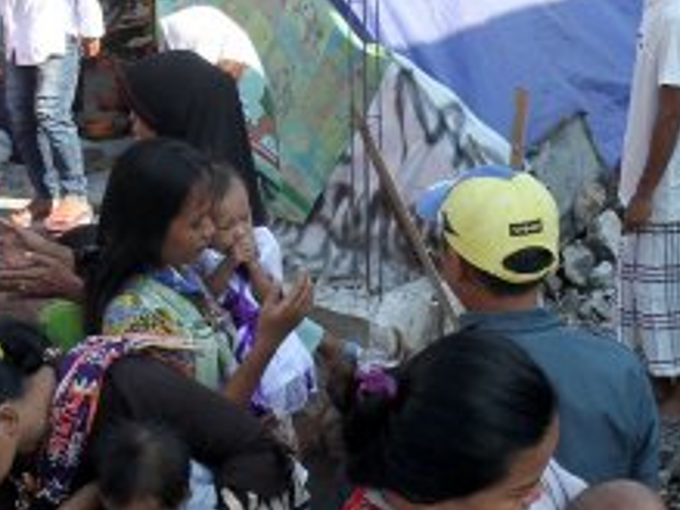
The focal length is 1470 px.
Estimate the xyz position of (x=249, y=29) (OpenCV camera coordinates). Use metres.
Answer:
(-0.38, -0.96, 6.30)

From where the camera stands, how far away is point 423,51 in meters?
6.05

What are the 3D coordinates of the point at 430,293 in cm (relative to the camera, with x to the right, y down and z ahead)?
(35, 15, 563)

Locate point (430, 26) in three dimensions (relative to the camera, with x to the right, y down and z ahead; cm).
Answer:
(38, -95, 614)

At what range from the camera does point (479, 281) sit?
2.72 m

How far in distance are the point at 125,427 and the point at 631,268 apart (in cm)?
290

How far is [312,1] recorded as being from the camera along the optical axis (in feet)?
19.7

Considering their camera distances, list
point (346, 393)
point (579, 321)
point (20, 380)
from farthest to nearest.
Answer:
point (579, 321) > point (20, 380) > point (346, 393)

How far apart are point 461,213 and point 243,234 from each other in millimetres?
553

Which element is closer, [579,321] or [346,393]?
[346,393]

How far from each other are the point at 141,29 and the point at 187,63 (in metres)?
5.21

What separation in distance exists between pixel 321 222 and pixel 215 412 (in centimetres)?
365

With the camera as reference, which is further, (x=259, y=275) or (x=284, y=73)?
(x=284, y=73)

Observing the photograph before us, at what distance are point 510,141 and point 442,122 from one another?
30 cm

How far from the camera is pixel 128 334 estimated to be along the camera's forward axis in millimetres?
2638

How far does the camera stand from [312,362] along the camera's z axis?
3.30 m

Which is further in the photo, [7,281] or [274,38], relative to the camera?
[274,38]

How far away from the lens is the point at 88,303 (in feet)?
9.56

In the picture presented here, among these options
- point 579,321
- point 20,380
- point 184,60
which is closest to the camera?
point 20,380

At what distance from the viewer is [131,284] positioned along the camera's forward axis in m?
2.85

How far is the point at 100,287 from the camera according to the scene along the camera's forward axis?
2875 millimetres

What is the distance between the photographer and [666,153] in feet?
15.1

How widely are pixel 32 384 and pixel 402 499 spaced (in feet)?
3.05
